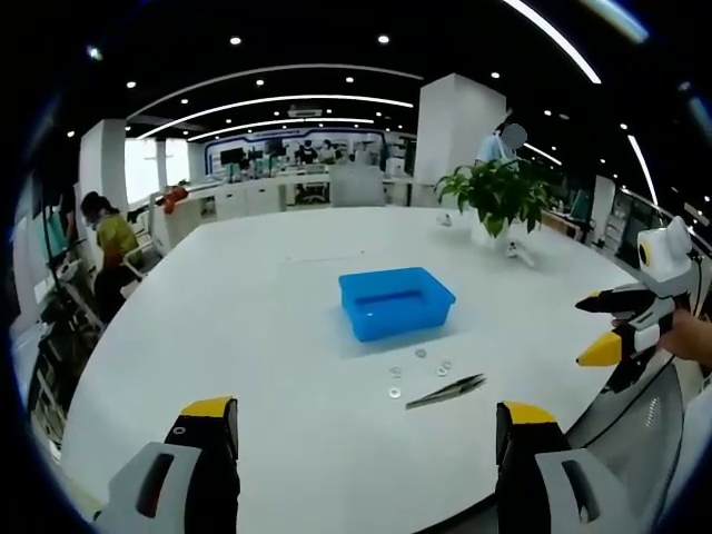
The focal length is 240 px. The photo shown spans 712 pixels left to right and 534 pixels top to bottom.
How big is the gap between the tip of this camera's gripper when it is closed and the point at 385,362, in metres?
0.20

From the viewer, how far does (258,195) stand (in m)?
2.27

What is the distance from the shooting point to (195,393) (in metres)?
0.23

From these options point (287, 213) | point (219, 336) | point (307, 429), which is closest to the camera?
point (307, 429)

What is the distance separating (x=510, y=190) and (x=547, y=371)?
532 mm

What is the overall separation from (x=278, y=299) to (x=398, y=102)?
5.18 m

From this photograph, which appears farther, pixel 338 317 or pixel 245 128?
pixel 245 128

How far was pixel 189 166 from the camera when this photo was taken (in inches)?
162.53

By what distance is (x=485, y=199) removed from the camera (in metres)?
0.65

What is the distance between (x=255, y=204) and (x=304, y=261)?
224.6 centimetres

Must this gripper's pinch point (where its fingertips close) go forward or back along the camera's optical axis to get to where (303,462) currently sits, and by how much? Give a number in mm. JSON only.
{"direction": "forward", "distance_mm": 71}

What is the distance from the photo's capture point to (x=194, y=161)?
4234 mm

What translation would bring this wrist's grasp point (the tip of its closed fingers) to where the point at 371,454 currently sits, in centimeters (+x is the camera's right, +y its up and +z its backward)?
(-0.2, -11.3, -8.6)

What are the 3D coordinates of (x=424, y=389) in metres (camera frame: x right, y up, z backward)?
(0.070, -0.129, -0.276)

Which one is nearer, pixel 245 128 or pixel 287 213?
pixel 287 213

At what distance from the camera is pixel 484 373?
0.30 meters

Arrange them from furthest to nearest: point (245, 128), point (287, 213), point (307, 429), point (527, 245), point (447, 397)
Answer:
point (245, 128) → point (287, 213) → point (527, 245) → point (447, 397) → point (307, 429)

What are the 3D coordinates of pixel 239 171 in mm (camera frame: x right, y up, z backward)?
(-2953, 2677, -4266)

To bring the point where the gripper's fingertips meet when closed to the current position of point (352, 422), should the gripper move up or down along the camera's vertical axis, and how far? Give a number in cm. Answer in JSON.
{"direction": "down", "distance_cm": 9.1}

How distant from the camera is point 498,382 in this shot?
0.28 m

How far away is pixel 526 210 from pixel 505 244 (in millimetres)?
180

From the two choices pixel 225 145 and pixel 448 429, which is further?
pixel 225 145

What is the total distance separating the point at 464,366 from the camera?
1.011 ft

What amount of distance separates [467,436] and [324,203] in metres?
4.65

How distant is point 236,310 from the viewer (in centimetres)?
38.9

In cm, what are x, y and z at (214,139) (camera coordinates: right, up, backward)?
(-403.9, 389.8, -416.9)

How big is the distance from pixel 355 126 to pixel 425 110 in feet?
7.52
